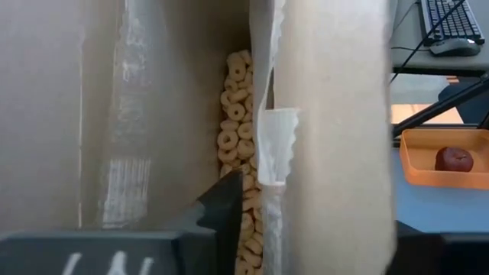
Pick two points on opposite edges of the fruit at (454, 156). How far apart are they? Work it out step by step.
Actual size ≈ 5.3 cm
Opposite edges: (453, 171), (455, 147)
Size in pixels = sqrt((455 - 453)^2 + (171 - 147)^2) = 24 px
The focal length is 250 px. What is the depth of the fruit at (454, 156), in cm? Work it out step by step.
Depth = focal length * actual size / size in pixels = 250 * 5.3 / 24 = 55.2 cm
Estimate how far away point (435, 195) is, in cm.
54.7
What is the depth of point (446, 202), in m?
0.533
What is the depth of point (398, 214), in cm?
53.6
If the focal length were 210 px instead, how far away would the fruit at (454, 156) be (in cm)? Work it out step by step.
Depth = focal length * actual size / size in pixels = 210 * 5.3 / 24 = 46.4 cm
